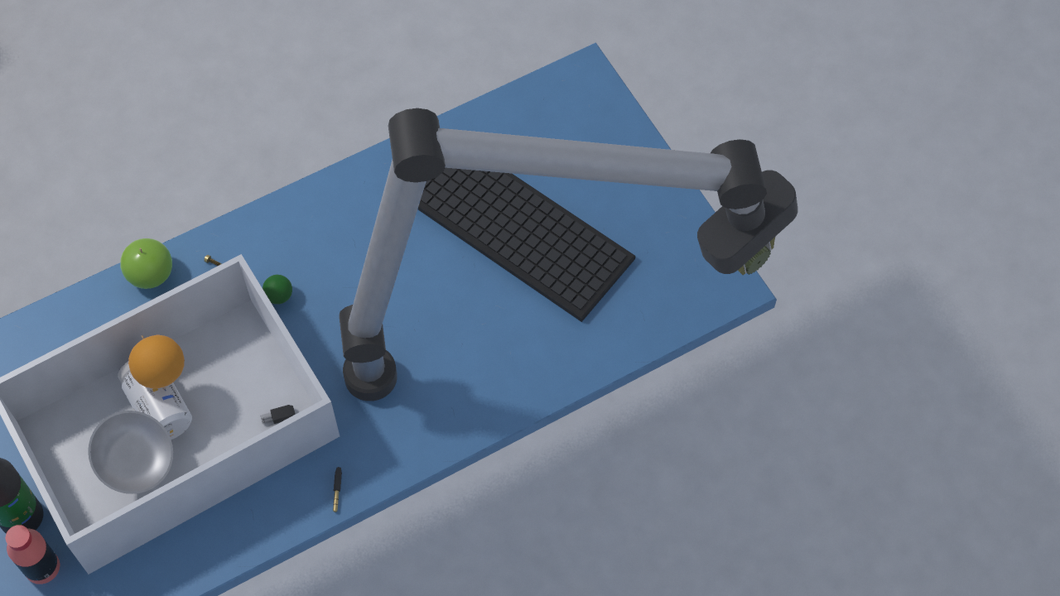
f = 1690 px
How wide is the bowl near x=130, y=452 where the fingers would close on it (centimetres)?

About 11 centimetres.

